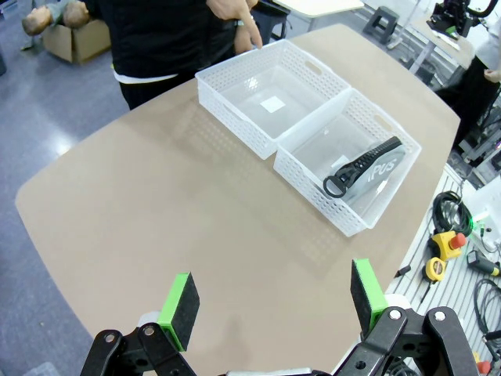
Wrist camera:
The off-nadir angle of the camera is 32 degrees.
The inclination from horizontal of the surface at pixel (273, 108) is 0 degrees.
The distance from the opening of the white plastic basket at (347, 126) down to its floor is 7.2 centimeters.
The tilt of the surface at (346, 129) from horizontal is 1 degree.
